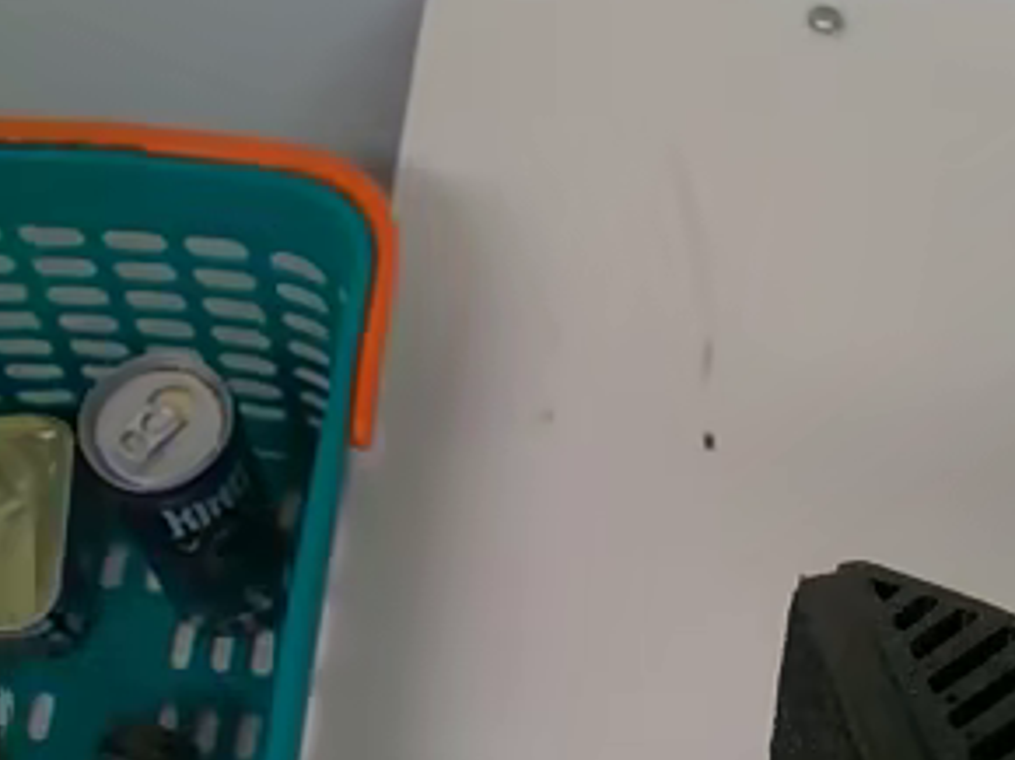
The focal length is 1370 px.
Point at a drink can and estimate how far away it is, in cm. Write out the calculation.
Position in the image: (159, 429)
Edges: (135, 527), (255, 455)
Size in the image = sqrt((255 - 135)^2 + (527 - 455)^2) = 140 px
Physical size: about 5.0 cm
Depth = focal length * physical size / size in the image = 1370 * 5.0 / 140 = 48.9 cm
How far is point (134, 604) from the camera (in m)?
0.617
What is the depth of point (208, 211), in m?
0.515
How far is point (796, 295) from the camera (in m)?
0.515
